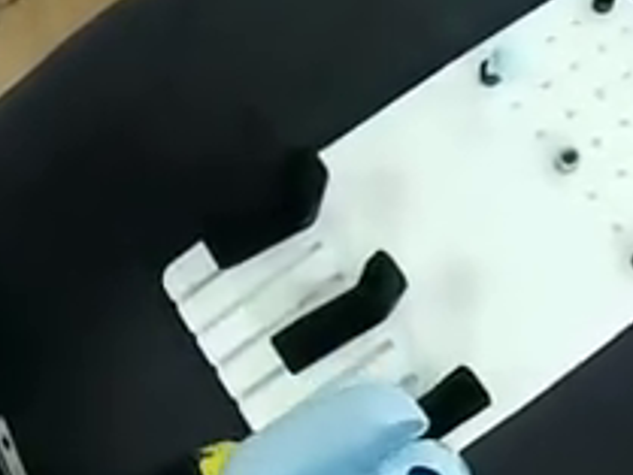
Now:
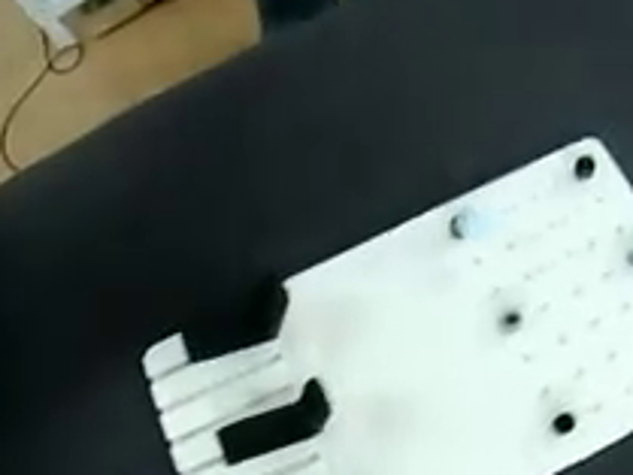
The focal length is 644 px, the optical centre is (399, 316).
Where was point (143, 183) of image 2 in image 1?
[120, 95]
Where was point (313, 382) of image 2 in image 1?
[379, 256]
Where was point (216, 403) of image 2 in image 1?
[259, 311]
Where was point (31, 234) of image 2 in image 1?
[1, 181]
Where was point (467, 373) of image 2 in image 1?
[532, 222]
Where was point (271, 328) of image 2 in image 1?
[309, 211]
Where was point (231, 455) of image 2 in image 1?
[292, 362]
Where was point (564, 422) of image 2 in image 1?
out of view
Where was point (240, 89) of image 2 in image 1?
out of view
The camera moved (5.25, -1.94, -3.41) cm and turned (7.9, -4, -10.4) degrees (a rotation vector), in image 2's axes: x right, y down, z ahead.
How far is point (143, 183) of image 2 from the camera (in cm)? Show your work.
Same point in image 1: (120, 95)
Lens distortion: too large to triangulate
Estimated depth: about 40.7 cm
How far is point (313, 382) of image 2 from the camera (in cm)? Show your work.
Same point in image 1: (379, 256)
Lens distortion: small
Corrected for the turn = (379, 256) rotated by (-7.9, 4, 10.4) degrees = (427, 346)
Disparity in x = 427 - 313 = 114 px
Pixels from centre = 427 - 399 = 28 px
Depth = (focal length * move right - pixels from centre * move ahead) / disparity = (644 * 5.25 - 28 * (-3.41)) / 114 = (3381 - (-95.48)) / 114 = 3476.48 / 114 = 30.5 cm
